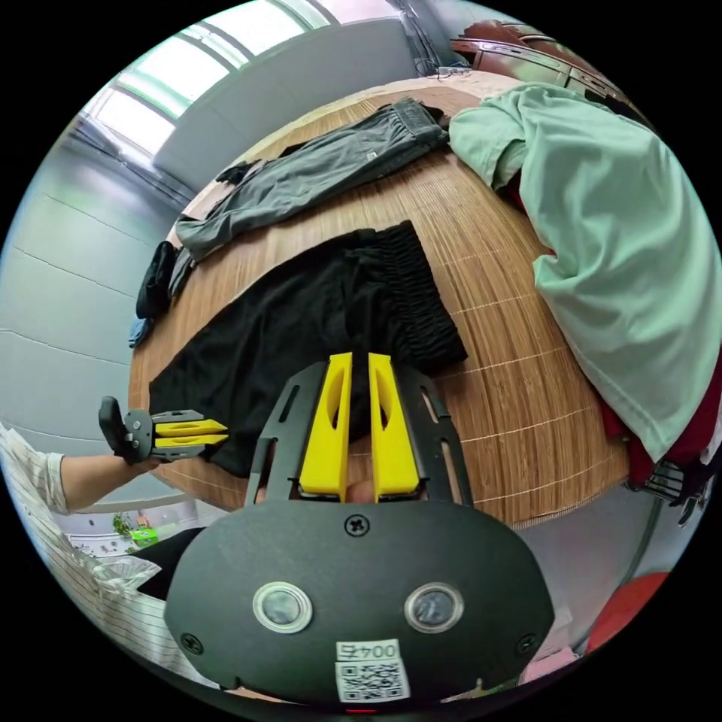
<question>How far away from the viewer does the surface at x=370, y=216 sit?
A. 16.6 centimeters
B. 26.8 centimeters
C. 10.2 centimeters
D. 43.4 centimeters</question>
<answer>B. 26.8 centimeters</answer>
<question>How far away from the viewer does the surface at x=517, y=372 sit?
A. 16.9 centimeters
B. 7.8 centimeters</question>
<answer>A. 16.9 centimeters</answer>
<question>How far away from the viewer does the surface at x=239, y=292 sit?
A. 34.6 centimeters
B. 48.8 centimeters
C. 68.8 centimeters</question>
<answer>A. 34.6 centimeters</answer>
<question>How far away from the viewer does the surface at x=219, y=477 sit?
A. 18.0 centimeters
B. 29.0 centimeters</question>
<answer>B. 29.0 centimeters</answer>
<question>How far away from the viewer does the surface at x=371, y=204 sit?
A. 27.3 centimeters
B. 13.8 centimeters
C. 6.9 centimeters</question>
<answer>A. 27.3 centimeters</answer>
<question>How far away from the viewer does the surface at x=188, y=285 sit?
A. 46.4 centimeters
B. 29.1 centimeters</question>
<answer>A. 46.4 centimeters</answer>
